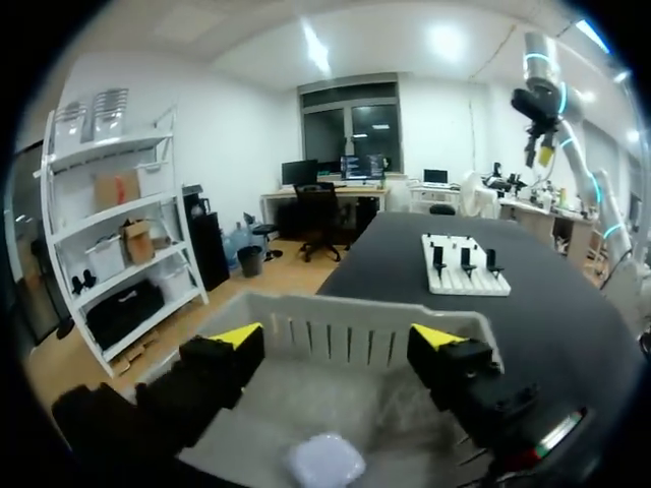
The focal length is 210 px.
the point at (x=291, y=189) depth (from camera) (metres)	3.0
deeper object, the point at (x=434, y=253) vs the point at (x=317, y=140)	point at (x=317, y=140)
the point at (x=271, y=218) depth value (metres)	3.0
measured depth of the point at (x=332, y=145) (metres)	3.2
